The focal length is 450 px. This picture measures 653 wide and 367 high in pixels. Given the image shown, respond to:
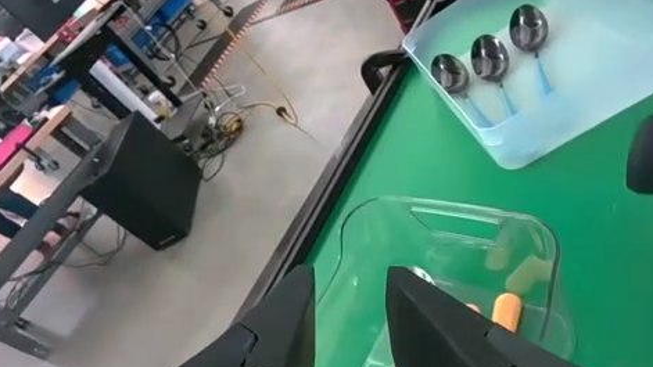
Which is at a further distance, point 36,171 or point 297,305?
point 36,171

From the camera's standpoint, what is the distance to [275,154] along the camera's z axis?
9.148 feet

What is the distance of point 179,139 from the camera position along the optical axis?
3386mm

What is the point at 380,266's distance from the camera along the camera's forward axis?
16.16 inches

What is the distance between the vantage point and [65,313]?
2.950m

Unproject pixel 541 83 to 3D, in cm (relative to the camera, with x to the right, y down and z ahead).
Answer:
(23.5, -10.9, 50.5)

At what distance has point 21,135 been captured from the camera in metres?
2.599

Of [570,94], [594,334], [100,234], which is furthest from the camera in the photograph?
[100,234]

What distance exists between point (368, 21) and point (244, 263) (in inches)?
80.16

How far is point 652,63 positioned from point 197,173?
298.4cm

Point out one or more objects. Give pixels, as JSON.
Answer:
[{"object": "clear bin", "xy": [445, 216]}]

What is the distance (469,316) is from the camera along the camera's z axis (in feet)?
0.253

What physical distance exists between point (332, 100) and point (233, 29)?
262.8cm

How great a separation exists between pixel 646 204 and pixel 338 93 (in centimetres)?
256.8

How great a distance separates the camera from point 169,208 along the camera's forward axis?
2683mm

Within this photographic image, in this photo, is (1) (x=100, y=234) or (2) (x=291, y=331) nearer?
(2) (x=291, y=331)

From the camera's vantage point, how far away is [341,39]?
3.344m

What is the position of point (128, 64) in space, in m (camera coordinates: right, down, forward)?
(-1.733, -1.039, 3.903)
